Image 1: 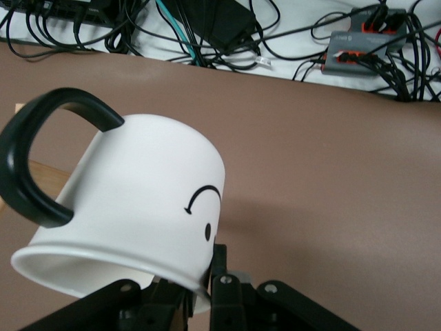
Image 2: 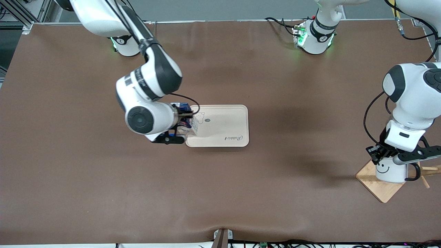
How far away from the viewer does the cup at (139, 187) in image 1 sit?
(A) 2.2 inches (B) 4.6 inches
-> B
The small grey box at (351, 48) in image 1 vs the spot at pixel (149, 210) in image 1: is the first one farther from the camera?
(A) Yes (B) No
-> A
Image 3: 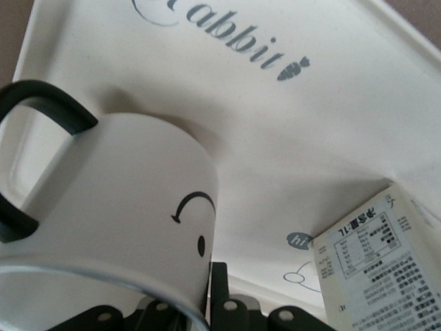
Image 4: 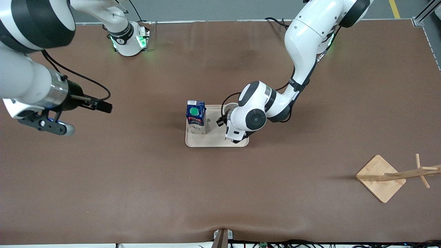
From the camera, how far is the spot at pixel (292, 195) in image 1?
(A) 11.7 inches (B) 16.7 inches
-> B
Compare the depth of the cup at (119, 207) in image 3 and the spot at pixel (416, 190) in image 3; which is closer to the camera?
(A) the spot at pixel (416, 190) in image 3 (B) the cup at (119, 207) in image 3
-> B
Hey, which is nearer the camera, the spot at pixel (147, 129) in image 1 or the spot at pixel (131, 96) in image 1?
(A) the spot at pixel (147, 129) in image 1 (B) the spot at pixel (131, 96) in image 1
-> A
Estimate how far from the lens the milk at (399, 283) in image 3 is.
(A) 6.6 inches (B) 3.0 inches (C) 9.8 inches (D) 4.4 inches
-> A
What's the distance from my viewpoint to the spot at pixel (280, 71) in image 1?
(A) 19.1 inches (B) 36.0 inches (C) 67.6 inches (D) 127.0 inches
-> A
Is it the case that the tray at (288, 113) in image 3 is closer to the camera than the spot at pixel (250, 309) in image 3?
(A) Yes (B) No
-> B
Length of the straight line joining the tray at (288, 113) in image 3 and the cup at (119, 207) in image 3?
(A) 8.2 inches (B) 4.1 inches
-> B
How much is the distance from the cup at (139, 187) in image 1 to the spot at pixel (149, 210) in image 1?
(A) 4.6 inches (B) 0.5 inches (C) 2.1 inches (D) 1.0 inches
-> B
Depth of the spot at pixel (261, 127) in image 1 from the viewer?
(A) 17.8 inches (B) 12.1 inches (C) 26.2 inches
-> A
